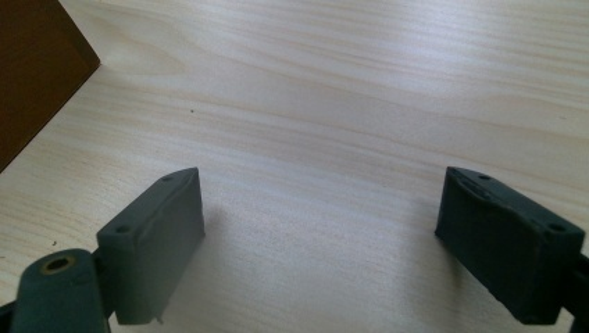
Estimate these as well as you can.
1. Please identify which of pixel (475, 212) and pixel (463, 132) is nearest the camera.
pixel (475, 212)
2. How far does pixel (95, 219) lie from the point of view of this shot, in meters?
0.104 m
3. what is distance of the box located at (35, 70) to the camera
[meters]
0.113 m
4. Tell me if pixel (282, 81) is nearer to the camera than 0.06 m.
no
